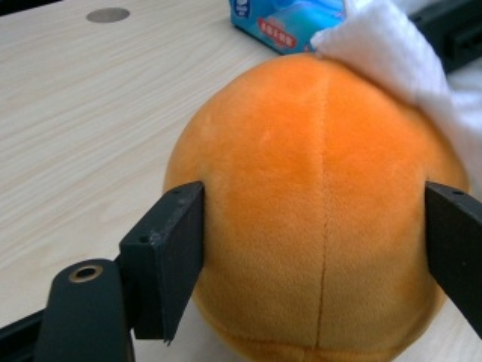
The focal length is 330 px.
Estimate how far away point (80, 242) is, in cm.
18.5
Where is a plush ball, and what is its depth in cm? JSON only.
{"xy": [312, 154], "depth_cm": 7.9}
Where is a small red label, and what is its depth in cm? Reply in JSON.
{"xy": [270, 27], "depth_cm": 32.9}
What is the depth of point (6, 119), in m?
0.255
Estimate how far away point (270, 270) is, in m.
0.077
